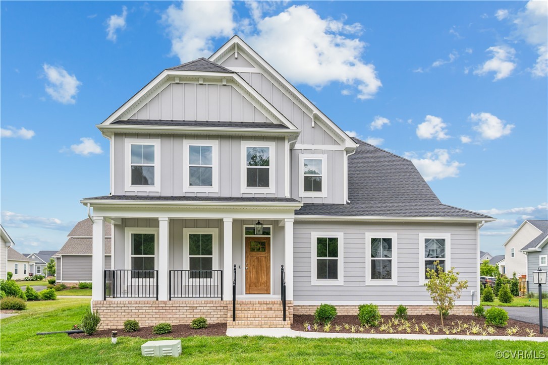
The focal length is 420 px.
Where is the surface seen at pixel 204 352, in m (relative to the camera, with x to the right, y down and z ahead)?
(-1.55, 3.79, 9.41)

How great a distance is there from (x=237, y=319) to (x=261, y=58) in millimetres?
9433

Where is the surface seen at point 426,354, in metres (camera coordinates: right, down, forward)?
(3.39, 3.81, 9.34)

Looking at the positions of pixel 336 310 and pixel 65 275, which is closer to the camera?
pixel 336 310

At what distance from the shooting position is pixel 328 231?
14.5 meters

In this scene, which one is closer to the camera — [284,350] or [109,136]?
[284,350]

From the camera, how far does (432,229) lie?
48.6 ft

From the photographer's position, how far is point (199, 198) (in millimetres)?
12945

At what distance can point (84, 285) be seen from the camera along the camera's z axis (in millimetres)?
31828

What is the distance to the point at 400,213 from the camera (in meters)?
14.8

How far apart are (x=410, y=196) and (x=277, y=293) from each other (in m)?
6.25

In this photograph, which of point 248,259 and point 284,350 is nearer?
point 284,350

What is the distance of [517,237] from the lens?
128 feet

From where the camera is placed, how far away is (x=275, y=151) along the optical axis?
1384 cm

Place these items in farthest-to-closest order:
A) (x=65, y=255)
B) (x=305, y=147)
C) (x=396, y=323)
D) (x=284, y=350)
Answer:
1. (x=65, y=255)
2. (x=305, y=147)
3. (x=396, y=323)
4. (x=284, y=350)

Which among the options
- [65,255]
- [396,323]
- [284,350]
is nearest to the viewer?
[284,350]

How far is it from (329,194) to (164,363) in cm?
855

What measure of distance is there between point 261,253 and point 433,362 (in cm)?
676

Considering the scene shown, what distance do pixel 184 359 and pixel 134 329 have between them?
3378 millimetres

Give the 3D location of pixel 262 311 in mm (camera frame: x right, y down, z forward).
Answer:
(-330, 3767, 12258)

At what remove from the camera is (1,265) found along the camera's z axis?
26312mm

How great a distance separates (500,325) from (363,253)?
14.9 ft

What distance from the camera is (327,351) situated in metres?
9.34
